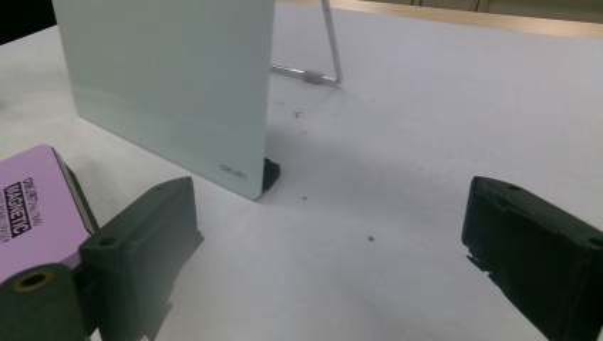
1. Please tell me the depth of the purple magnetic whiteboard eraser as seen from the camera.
About 15.8 centimeters.
